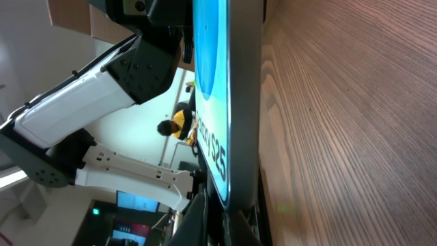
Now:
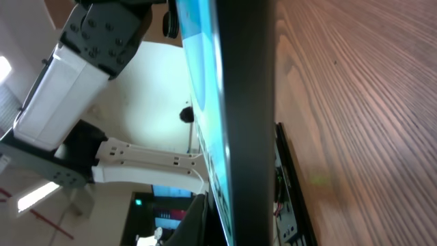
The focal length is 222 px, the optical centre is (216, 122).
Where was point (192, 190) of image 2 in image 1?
[168, 204]
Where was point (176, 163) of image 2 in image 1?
[158, 177]
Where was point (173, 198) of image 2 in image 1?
[137, 211]
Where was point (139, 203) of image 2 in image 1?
[97, 212]
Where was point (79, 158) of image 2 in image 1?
[67, 159]
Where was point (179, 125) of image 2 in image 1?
[154, 137]
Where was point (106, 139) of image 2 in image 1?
[94, 144]
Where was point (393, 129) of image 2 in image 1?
[348, 173]
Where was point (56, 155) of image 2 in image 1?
[47, 153]
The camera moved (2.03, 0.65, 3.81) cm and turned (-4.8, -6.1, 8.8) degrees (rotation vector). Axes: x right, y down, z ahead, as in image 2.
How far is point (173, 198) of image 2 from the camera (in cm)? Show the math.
Same point in image 1: (137, 211)
Lens distortion: small
Corrected for the turn = (137, 211) rotated by (4.8, 6.1, -8.8) degrees = (177, 197)
Disparity in x = 177 - 173 = 4 px, too small to triangulate
Depth by eye ≈ 200.3 cm
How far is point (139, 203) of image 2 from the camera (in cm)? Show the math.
Same point in image 1: (97, 212)
Lens distortion: small
Corrected for the turn = (97, 212) rotated by (4.8, 6.1, -8.8) degrees = (141, 202)
Disparity in x = 141 - 139 = 2 px, too small to triangulate
Depth by eye ≈ 362.8 cm
